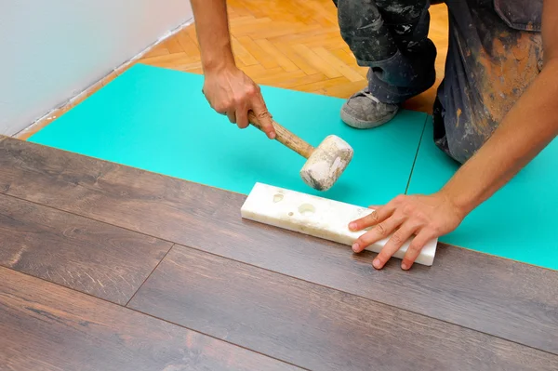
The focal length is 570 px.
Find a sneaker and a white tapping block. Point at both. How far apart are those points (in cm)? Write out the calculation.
Sneaker: pixel (366, 111), depth ≈ 111.7 cm
White tapping block: pixel (315, 218), depth ≈ 85.5 cm
Gap across the image ≈ 22.9 cm
Depth gap = 111.7 - 85.5 = 26.2 cm
Straight-line distance = √(gap across the image² + depth gap²) = √(22.9² + 26.2²) = 34.8 cm
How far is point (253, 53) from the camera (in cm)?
145.5
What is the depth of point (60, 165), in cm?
98.5
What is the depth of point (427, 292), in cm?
79.1
